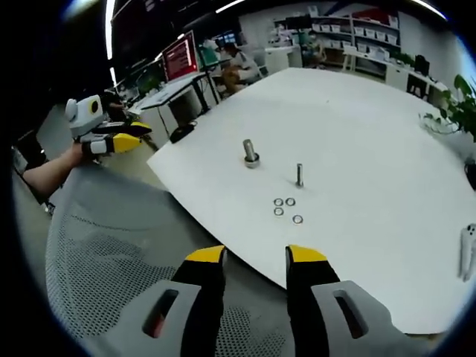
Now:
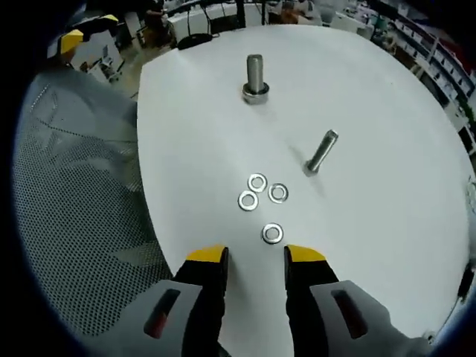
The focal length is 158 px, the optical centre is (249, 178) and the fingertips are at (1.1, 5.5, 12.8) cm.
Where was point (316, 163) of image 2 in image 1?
[300, 181]
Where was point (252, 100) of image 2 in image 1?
[253, 165]
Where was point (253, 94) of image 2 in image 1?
[252, 161]
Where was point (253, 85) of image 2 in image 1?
[250, 156]
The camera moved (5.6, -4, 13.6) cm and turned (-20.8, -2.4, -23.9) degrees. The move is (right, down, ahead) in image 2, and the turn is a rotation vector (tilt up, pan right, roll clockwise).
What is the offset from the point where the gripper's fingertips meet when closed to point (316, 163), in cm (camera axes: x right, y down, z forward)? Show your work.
Same point in image 1: (300, 181)
Lens distortion: too large to triangulate
Depth ≈ 13.8 cm
Right of the camera ≈ 6.3 cm
Down from the camera ≈ -1.4 cm
From the fingertips = (right, down, depth) − fingertips = (6.3, -1.4, 13.8) − (1.1, 5.5, 12.8) = (5.2, -6.9, 1.0) cm
Between the fingers? no
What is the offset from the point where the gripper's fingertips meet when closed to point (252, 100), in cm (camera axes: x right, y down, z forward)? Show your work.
Same point in image 1: (253, 165)
Lens distortion: small
Without the rotation = (253, 165) rotated by (20.8, 2.4, 23.9) degrees = (278, 109)
Shift in x = 278 − 252 = 26 px
Pixels from centre = 278 − 249 = 29 px
Depth = (focal length × move right − pixels from centre × move ahead) ÷ shift = (158 × 5.6 − 29 × 13.6) ÷ 26 = (884.8 − 394.4) ÷ 26 = 490.4 ÷ 26 = 18.9 cm
Right of the camera ≈ 0.4 cm
Down from the camera ≈ -10.3 cm
From the fingertips = (right, down, depth) − fingertips = (0.4, -10.3, 18.9) − (1.1, 5.5, 12.8) = (-0.7, -15.8, 6.1) cm
Between the fingers? no
